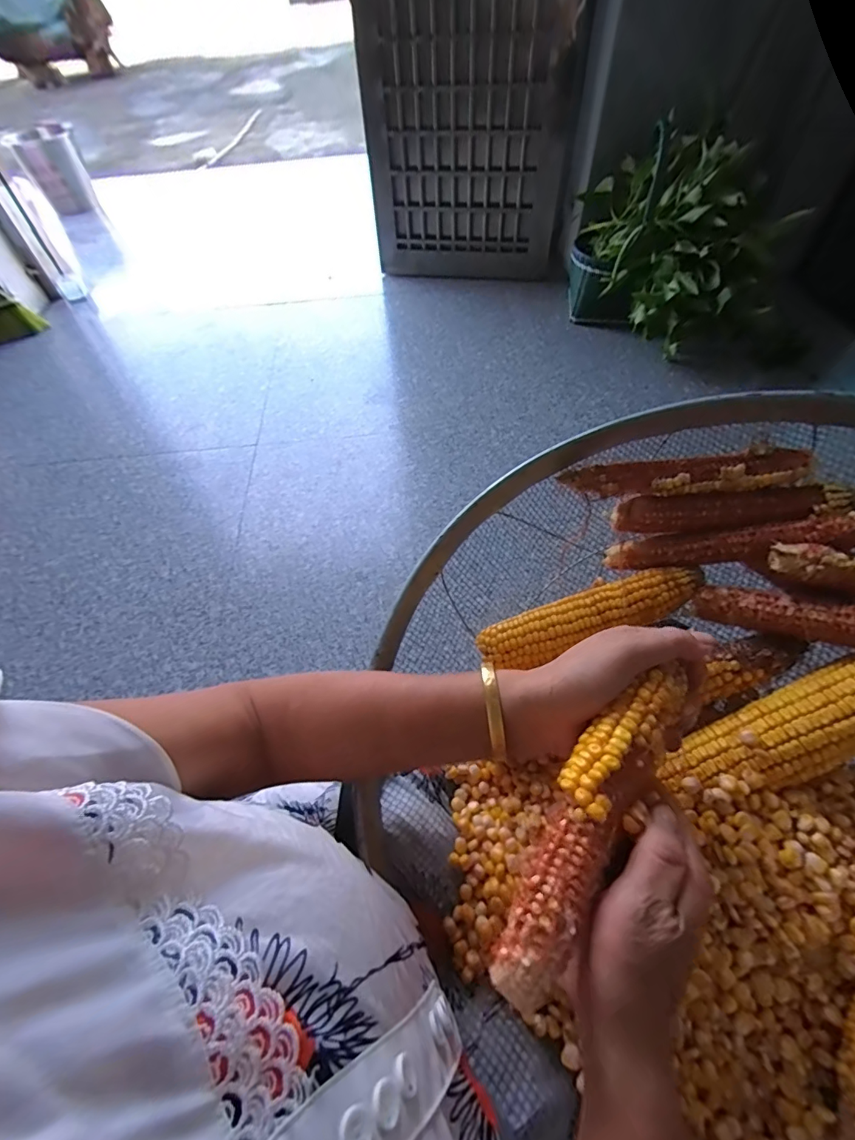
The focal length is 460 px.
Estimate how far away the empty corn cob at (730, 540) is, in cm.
36.9
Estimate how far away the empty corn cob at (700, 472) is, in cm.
37.6
